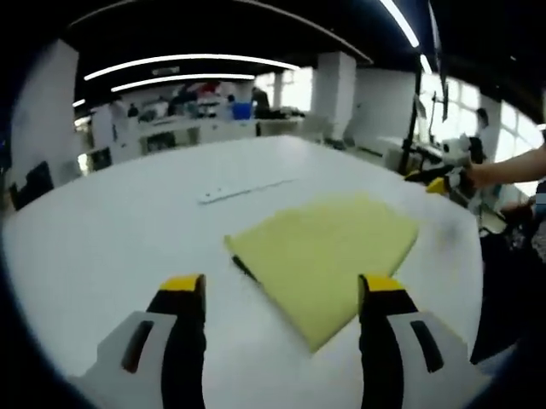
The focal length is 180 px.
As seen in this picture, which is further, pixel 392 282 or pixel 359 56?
pixel 359 56

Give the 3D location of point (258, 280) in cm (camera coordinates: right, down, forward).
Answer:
(-2.7, 10.1, 21.0)

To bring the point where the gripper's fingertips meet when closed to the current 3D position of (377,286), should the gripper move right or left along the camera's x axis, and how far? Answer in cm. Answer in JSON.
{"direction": "right", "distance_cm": 5.8}

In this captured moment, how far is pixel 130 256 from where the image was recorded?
210mm

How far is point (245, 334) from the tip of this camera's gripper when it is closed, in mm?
101

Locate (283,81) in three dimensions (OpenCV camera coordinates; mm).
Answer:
(98, -3751, 4871)

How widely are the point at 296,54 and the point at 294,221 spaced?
17.771 feet

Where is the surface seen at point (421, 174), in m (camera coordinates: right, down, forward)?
(0.347, -0.062, 0.342)

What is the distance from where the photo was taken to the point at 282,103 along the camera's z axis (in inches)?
203.36

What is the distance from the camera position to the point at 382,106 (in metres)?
3.593

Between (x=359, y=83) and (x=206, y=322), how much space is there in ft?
17.809

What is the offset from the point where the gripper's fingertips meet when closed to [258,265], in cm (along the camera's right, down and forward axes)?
(-2.7, 3.8, 10.8)

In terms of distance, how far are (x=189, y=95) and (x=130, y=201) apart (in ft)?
19.097

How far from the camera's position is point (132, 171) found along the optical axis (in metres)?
0.526

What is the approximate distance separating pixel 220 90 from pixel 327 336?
639.9 cm

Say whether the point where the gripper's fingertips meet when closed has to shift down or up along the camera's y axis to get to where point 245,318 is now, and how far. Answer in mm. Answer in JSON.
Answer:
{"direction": "down", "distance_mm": 81}

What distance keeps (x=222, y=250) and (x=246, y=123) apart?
2300mm

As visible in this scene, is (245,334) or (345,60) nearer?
(245,334)

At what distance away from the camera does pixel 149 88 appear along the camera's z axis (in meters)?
3.649

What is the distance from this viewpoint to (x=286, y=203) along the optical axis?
1.296 ft

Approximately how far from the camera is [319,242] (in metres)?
0.282

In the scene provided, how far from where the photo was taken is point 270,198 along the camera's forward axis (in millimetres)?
413

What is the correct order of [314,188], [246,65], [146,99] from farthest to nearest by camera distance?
[246,65] → [146,99] → [314,188]

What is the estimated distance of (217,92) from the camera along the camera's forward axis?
490.5cm

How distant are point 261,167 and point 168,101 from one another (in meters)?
5.726

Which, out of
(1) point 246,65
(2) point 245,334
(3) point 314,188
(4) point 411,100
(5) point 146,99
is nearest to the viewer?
(2) point 245,334

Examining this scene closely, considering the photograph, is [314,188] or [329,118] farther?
[329,118]
